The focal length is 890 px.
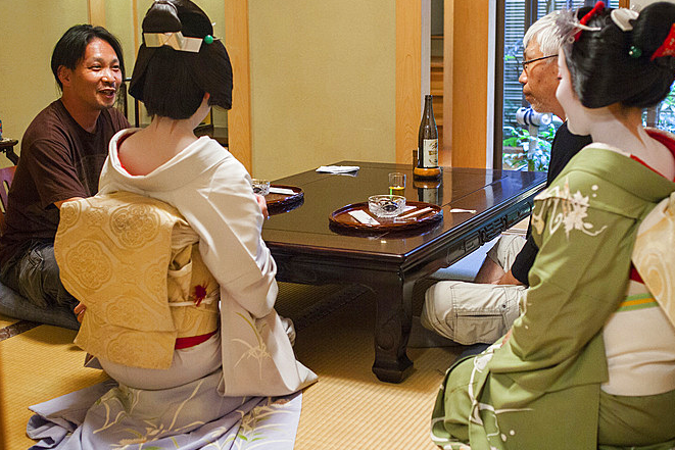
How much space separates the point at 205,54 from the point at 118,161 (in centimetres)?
40

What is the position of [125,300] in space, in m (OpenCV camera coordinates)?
(-0.59, 0.21, 2.48)

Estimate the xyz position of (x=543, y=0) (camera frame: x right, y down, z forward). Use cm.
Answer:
(132, -143, 566)

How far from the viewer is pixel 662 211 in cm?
206

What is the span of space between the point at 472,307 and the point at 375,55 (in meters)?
2.68

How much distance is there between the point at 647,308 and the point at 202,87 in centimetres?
134

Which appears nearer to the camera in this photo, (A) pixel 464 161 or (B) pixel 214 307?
(B) pixel 214 307

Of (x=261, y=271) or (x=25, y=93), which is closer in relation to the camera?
(x=261, y=271)

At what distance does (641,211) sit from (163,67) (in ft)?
4.43

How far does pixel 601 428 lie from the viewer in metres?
2.19

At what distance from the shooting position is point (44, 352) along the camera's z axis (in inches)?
130

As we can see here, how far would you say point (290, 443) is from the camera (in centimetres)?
251

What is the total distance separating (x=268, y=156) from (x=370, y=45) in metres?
1.02

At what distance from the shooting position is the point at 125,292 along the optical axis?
2.48 meters

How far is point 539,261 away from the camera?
2.15 metres

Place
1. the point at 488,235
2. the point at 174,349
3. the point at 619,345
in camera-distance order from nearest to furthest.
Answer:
the point at 619,345 → the point at 174,349 → the point at 488,235

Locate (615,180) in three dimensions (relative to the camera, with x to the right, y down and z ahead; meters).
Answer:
(0.65, -0.11, 2.07)

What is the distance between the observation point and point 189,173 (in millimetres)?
2472

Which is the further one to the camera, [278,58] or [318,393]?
[278,58]

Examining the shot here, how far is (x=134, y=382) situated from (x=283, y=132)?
3.30 meters

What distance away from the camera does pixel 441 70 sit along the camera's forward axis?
611 cm

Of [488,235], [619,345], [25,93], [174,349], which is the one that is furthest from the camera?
[25,93]

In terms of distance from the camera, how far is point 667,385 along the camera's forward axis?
2.13 m
